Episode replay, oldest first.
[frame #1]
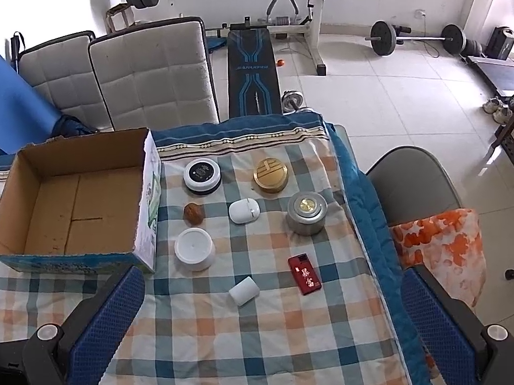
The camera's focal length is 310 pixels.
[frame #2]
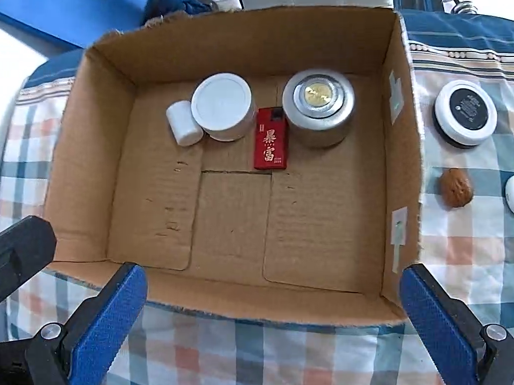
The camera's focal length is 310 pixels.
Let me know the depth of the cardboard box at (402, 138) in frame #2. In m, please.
Roughly 0.237 m
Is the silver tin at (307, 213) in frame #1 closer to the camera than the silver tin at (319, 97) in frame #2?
Nope
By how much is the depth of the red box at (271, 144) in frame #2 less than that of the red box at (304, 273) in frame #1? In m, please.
0.175 m
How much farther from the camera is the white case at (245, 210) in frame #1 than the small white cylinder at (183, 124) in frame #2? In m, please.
0.232 m
